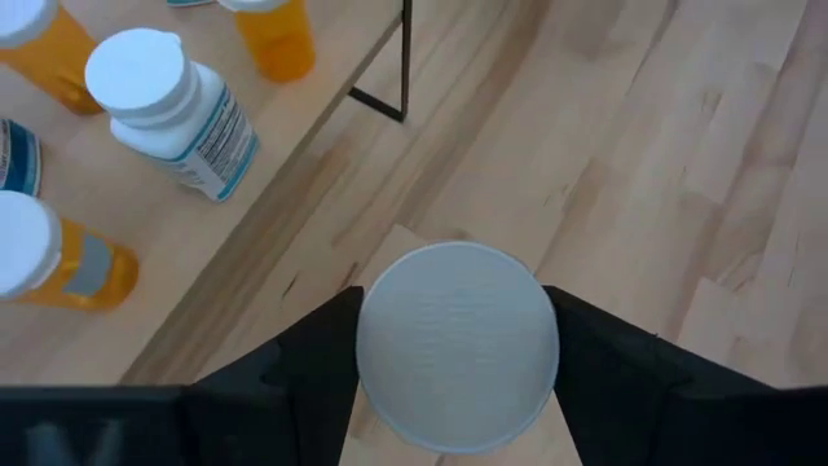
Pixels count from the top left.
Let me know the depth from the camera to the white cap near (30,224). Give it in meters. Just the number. 0.164
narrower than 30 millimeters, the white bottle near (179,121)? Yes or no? No.
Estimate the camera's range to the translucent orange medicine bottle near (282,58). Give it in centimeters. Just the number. 24.8
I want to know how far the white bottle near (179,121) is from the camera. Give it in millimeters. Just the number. 180
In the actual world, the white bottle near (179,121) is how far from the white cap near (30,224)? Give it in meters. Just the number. 0.069
